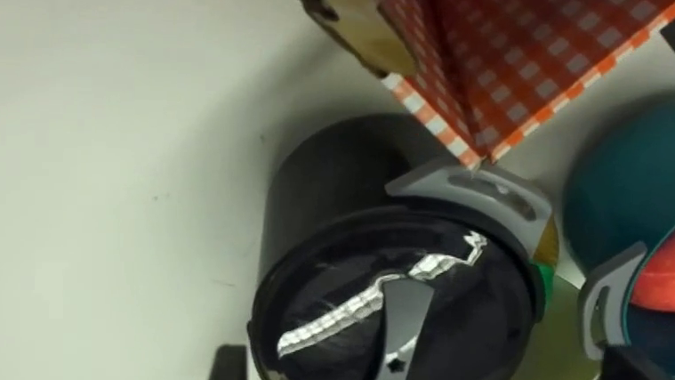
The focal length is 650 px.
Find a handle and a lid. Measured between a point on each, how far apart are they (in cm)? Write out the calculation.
Handle: at (608, 279), depth: about 26.2 cm
Lid: at (395, 311), depth: about 23.9 cm
Gap in the image plane: about 9.0 cm
Depth gap = 26.2 - 23.9 = 2.3 cm
Straight-line distance = sqrt(gap in the image plane^2 + depth gap^2) = sqrt(9.0^2 + 2.3^2) = 9.3 cm
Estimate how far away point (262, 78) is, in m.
0.288
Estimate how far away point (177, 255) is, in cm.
34.3
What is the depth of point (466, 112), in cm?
21.6
